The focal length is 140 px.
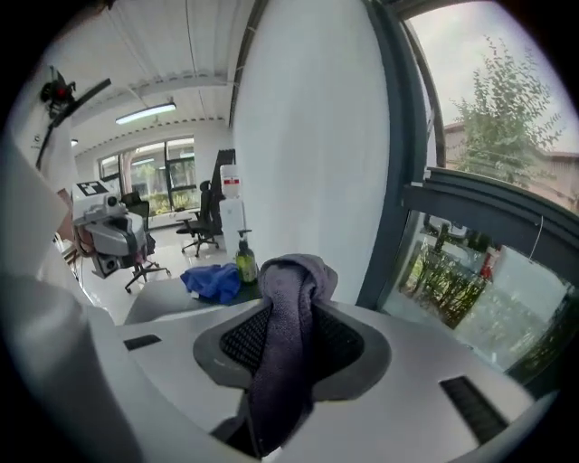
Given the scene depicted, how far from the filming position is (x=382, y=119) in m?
0.242

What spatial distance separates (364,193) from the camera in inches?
11.65

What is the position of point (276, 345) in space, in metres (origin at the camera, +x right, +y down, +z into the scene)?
(-0.012, 0.088, 0.088)

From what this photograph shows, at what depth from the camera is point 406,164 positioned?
0.930ft

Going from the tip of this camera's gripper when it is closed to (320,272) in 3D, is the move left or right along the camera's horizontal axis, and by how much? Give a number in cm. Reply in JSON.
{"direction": "right", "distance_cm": 3.0}

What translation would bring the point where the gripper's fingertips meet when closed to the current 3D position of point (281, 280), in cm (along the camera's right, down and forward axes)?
(-0.1, -1.5, -0.2)

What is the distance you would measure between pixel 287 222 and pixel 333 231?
0.609ft

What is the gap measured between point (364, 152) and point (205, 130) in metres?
4.171

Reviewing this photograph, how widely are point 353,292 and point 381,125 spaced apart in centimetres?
50.8

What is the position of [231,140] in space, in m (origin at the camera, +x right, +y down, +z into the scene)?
(-1.581, -2.387, 2.987)

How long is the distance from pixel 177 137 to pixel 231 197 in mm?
3210

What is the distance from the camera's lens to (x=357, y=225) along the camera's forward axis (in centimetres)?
32.2

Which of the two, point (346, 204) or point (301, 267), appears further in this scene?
point (346, 204)

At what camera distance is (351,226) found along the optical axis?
316 millimetres

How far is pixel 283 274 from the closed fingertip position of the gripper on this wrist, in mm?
19

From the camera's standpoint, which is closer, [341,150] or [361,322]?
[361,322]

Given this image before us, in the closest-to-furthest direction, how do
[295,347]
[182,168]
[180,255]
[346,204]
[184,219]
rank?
1. [295,347]
2. [346,204]
3. [184,219]
4. [180,255]
5. [182,168]

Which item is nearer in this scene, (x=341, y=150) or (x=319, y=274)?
(x=319, y=274)

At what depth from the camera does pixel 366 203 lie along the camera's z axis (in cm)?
30.9

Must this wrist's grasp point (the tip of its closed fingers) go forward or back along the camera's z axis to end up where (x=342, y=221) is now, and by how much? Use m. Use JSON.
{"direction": "forward", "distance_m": 0.194}

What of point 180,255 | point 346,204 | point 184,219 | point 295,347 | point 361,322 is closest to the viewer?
point 361,322

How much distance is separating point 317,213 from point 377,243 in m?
0.232

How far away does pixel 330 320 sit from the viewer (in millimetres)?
78

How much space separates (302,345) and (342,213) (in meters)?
0.264

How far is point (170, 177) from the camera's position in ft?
10.145

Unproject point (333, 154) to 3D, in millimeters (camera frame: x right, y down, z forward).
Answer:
(81, -155, 242)

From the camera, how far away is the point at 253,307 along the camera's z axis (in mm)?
85
